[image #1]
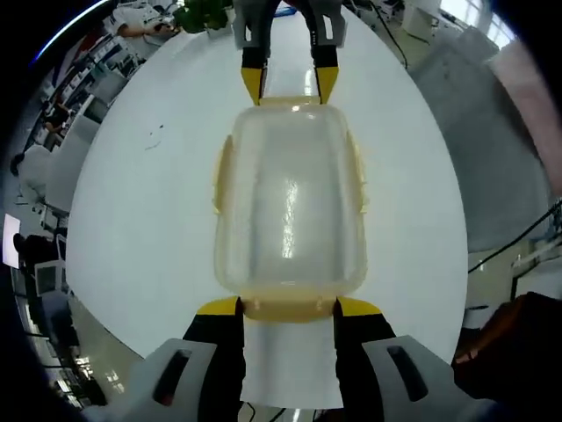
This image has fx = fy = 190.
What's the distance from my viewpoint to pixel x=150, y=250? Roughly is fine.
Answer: ~0.25 m
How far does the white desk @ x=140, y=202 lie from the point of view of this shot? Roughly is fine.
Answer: ~0.28 m
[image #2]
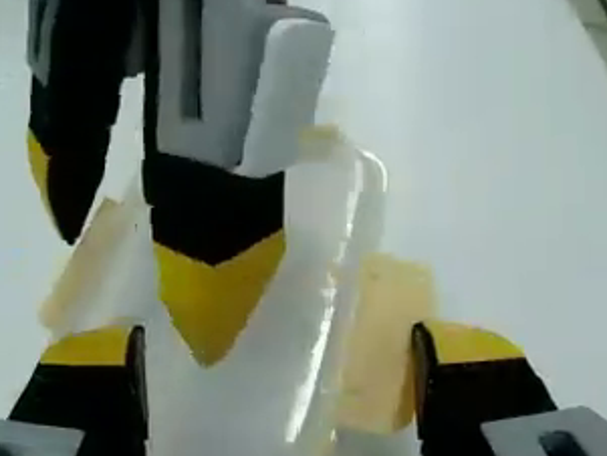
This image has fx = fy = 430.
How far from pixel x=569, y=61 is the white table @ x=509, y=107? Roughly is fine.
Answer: ~0.11 m
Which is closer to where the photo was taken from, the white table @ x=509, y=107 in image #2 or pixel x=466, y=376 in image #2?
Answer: pixel x=466, y=376 in image #2
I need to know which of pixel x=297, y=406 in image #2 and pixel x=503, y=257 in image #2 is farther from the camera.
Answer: pixel x=503, y=257 in image #2
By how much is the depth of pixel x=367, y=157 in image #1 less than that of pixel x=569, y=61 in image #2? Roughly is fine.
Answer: 0.07 m
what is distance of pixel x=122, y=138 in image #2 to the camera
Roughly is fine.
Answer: ~0.29 m
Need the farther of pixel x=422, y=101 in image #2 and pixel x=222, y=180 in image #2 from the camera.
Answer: pixel x=422, y=101 in image #2
